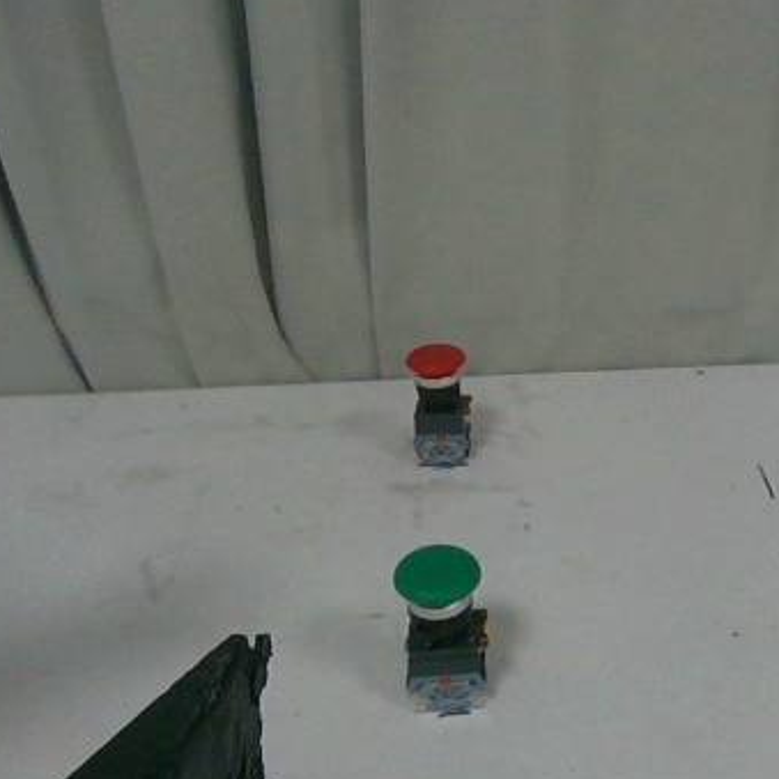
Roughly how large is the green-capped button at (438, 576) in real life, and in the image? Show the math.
Real size ≈ 3.8 cm
Opposite edges: (394, 576), (479, 576)
Size in pixels = 479 - 394 = 85 px
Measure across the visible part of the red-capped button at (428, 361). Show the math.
Real size ≈ 3.7 cm
Opposite edges: (407, 361), (465, 361)
Size in pixels = 465 - 407 = 58 px
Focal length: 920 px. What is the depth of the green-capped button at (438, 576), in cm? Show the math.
Distance from the camera = focal length × real size / size in pixels = 920 × 3.8 / 85 = 41.1 cm
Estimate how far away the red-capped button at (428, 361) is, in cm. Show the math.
Distance from the camera = focal length × real size / size in pixels = 920 × 3.7 / 58 = 58.7 cm
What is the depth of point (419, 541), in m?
0.547
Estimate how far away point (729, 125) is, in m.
0.597
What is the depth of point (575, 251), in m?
0.653
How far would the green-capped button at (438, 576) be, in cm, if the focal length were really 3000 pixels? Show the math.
Distance from the camera = focal length × real size / size in pixels = 3000 × 3.8 / 85 = 134.1 cm
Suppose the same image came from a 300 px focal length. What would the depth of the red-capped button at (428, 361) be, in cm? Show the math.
Distance from the camera = focal length × real size / size in pixels = 300 × 3.7 / 58 = 19.1 cm
